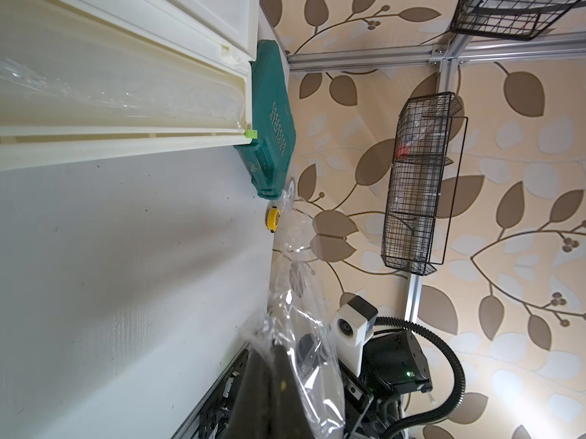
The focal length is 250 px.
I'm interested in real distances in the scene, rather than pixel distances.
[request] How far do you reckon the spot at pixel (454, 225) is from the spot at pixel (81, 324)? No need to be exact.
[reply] Roughly 79 centimeters.
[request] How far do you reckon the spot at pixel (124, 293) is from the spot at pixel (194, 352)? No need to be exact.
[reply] Roughly 20 centimeters.
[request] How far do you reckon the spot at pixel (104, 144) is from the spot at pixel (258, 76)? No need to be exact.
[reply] Roughly 32 centimeters.
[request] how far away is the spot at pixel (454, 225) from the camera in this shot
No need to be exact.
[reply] It's about 69 centimeters away.
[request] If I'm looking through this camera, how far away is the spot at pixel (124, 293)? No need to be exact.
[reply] I'd say 24 centimeters.
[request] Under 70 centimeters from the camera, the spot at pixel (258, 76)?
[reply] Yes
